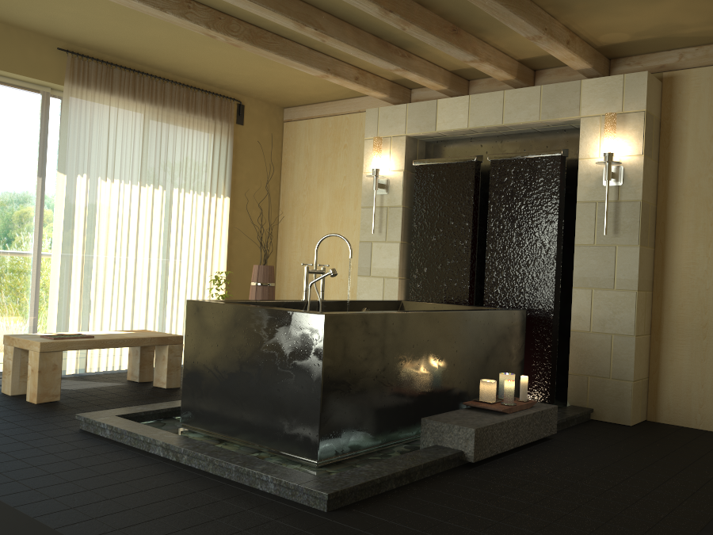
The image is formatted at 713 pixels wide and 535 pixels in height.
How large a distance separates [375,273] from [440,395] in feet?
7.20

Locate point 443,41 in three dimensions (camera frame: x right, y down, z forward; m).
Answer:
(0.58, -1.50, 4.64)

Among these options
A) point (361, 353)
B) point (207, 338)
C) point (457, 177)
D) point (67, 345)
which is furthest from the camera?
point (457, 177)

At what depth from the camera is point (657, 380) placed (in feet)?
16.2

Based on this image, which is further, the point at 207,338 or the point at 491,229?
the point at 491,229

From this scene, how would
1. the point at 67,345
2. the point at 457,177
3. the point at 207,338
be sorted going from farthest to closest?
the point at 457,177, the point at 67,345, the point at 207,338

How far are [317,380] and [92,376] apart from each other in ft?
10.2

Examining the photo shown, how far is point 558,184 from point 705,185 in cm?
98

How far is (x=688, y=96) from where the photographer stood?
4.88 meters

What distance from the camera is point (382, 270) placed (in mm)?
6148

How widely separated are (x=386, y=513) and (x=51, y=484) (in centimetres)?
141

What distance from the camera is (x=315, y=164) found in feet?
23.5

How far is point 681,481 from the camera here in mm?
3450

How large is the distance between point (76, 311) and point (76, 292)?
0.51ft

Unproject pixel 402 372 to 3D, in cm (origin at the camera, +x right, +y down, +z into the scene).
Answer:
(25, 58, 384)

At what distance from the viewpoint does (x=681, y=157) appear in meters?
4.90

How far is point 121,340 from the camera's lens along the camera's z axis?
16.5 ft

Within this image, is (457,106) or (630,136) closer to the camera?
(630,136)

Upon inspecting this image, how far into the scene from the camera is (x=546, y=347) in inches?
203

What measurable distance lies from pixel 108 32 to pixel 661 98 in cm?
411

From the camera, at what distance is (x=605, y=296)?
4881mm

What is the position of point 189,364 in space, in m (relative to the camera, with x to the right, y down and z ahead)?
(-0.94, 0.54, 3.98)
